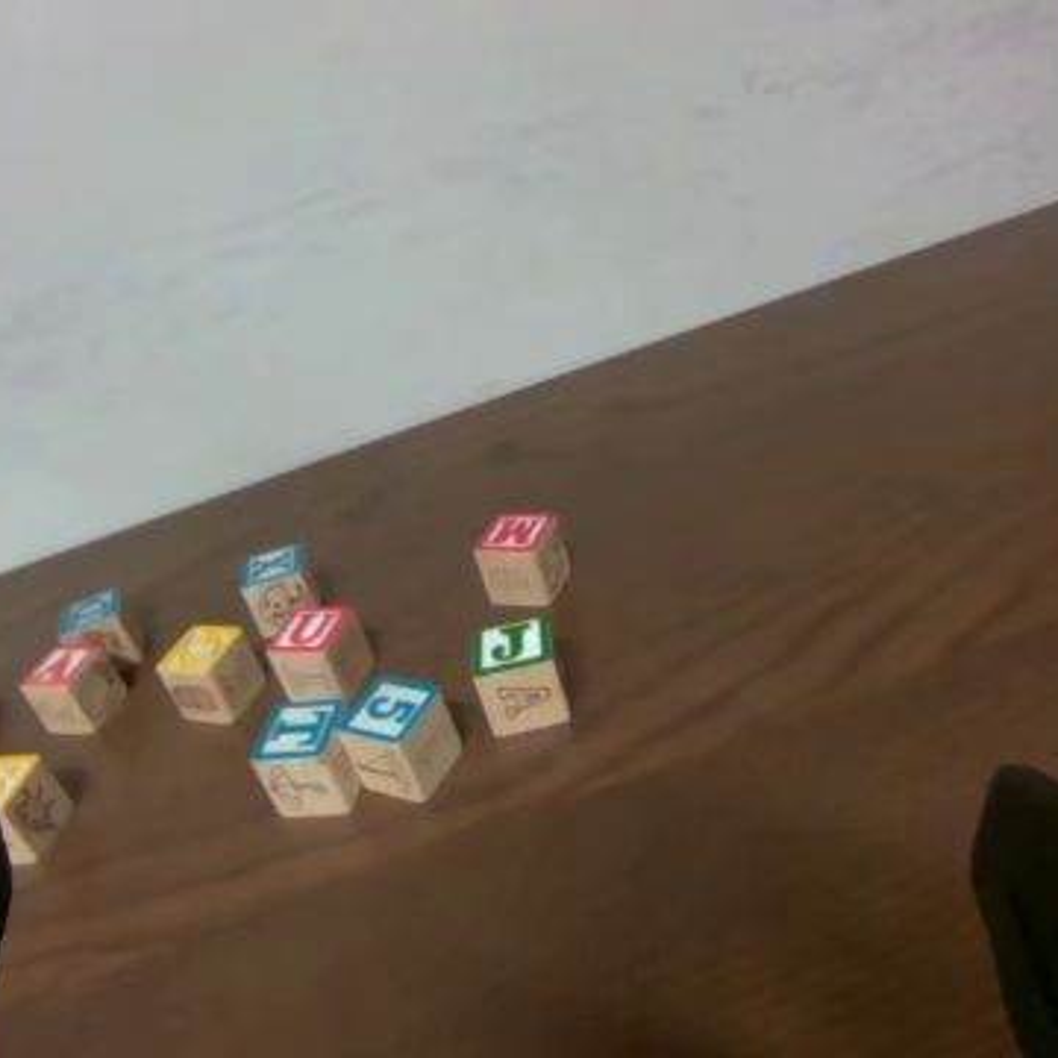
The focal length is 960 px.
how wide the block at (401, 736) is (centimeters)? Roughly 4.0cm
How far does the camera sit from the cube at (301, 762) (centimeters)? Roughly 33.5cm
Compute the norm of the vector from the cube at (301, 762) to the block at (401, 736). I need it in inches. Roughly 1.5in
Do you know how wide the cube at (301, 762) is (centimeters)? Roughly 3.4cm
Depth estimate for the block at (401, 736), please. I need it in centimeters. Roughly 32.7cm
